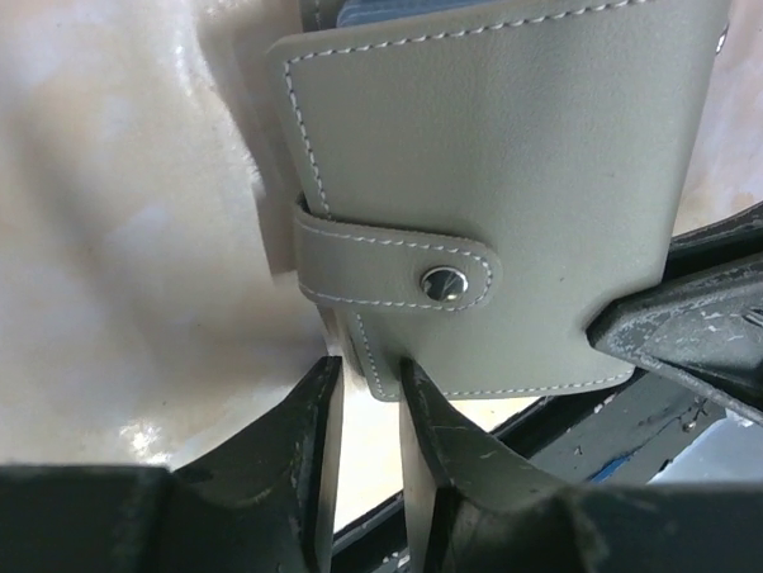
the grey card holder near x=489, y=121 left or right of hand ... Right.
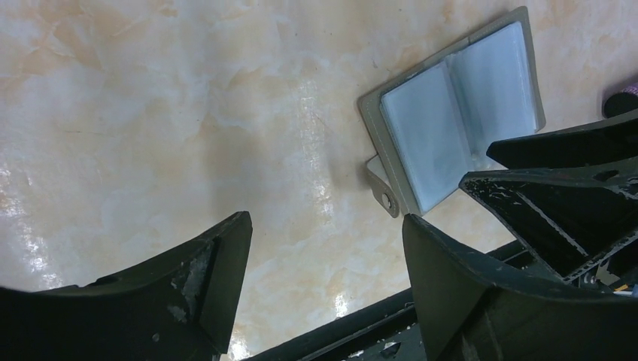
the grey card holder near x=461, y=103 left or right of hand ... Right.
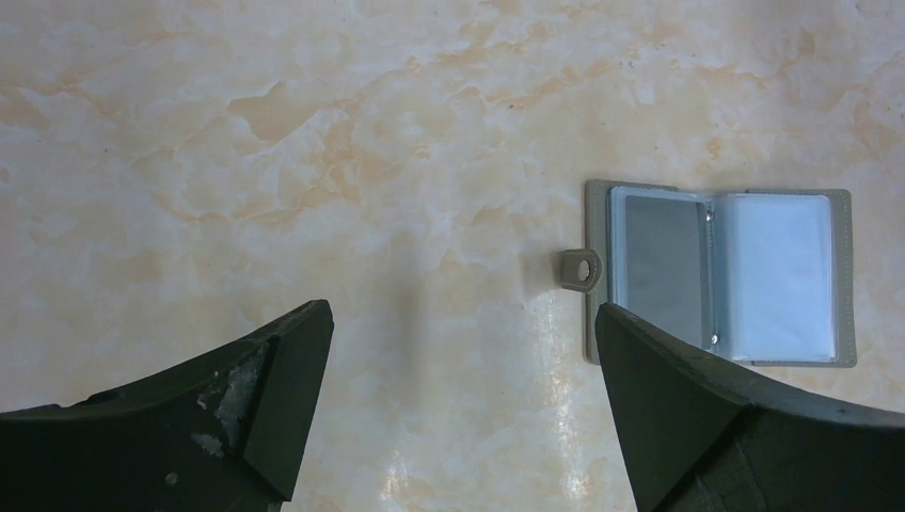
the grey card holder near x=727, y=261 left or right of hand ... Right.
